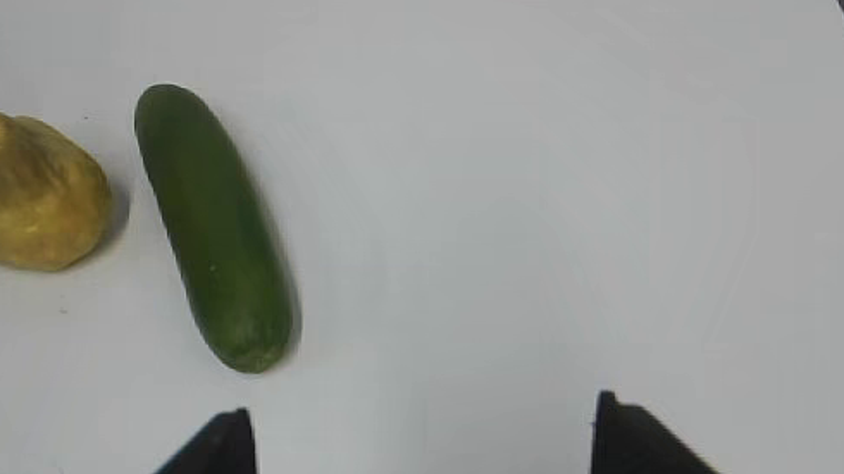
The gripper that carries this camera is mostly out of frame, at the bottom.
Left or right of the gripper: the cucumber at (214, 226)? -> left
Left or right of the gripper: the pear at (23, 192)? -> left
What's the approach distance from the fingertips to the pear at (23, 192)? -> roughly 0.245 m
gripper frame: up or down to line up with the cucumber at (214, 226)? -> down
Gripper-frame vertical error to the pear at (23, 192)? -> 0.039 m down
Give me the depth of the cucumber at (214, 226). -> roughly 0.368 m
